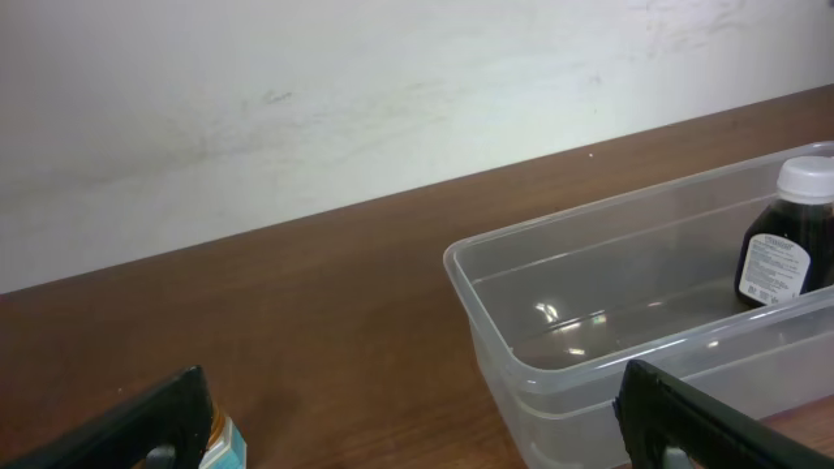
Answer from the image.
The approach depth from the fingertips to the white cap at (805,175) is about 0.178 m.
Counting only the direction the gripper points, the box at (594,285) is ahead of the jaw tips by 0.211 m.
To reach the box at (594,285), the hand has to go right.
The white cap at (805,175) is positioned to the gripper's right.
